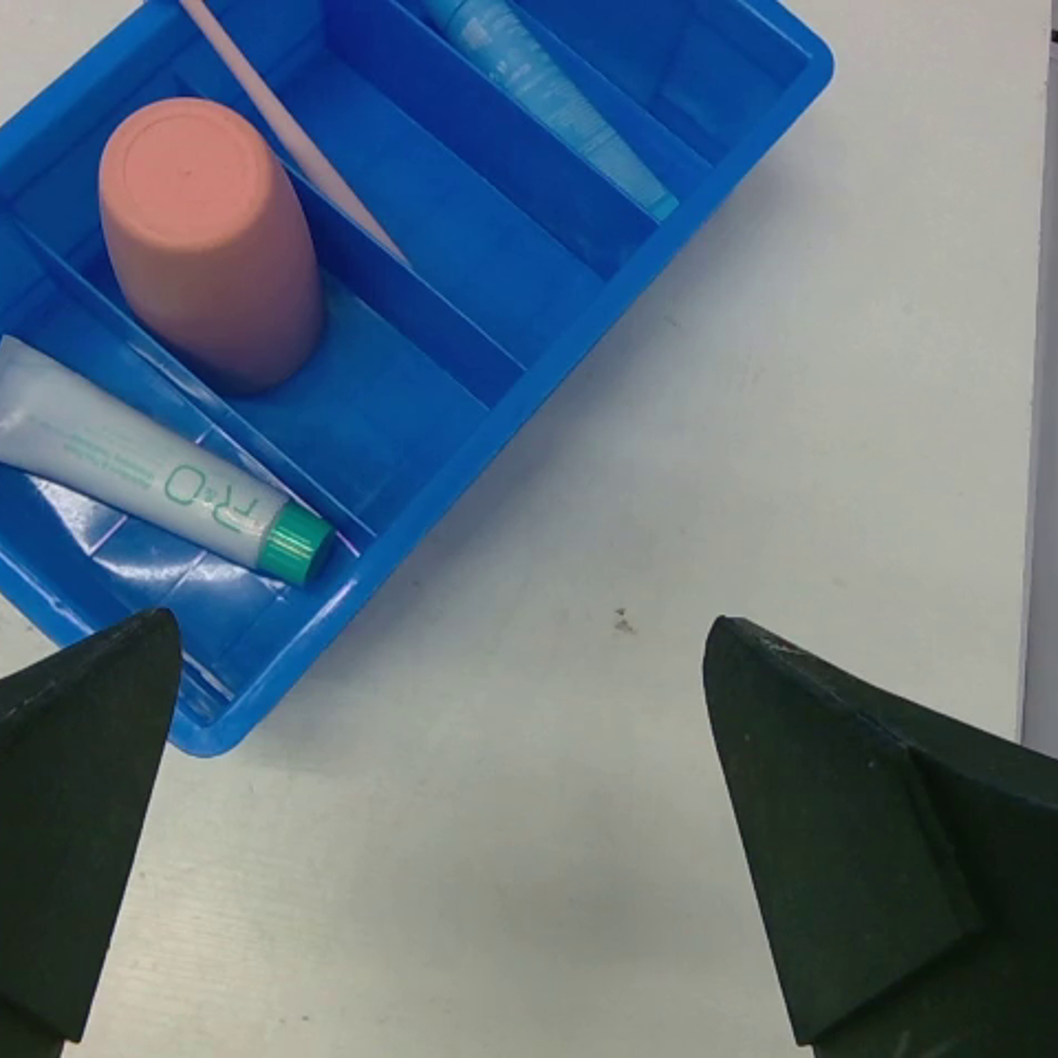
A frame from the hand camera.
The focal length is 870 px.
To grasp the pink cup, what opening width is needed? approximately 6.4cm
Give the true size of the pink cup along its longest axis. approximately 11.2cm
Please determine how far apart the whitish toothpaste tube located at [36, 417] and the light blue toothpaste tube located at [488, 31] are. approximately 25.0cm
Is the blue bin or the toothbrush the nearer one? the toothbrush
